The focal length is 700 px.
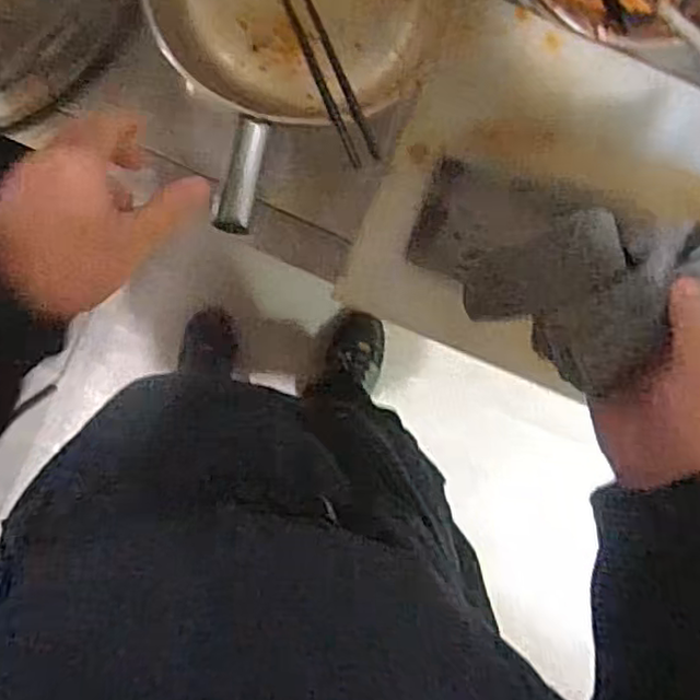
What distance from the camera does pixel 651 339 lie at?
44.3 centimetres

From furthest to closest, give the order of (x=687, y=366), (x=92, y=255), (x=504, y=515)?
(x=504, y=515) > (x=687, y=366) > (x=92, y=255)

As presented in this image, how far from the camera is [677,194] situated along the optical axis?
25.43 inches

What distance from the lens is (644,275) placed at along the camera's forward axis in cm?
44.2

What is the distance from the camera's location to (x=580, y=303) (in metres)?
0.46

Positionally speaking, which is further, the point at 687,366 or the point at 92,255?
the point at 687,366

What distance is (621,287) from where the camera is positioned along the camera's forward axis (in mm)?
448

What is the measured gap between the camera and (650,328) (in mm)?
443

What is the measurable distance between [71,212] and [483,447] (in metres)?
1.43

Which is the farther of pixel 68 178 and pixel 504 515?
pixel 504 515

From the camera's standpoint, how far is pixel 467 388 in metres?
1.66

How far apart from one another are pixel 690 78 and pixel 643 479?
1.178 ft

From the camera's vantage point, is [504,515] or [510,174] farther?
[504,515]

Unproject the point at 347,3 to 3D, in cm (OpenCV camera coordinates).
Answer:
(-0.2, -29.2, 56.0)

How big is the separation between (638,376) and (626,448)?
0.04 meters

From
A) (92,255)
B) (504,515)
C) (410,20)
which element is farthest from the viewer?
(504,515)

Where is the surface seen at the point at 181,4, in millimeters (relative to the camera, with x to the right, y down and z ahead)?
(-134, -274, 518)

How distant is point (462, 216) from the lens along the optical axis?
595mm

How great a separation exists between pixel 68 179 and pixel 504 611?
1517mm

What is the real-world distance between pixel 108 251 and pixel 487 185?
0.35 m

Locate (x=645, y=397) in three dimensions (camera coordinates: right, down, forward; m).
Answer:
(0.176, 0.025, 0.448)

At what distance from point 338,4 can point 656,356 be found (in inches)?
14.52

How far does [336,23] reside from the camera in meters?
0.57
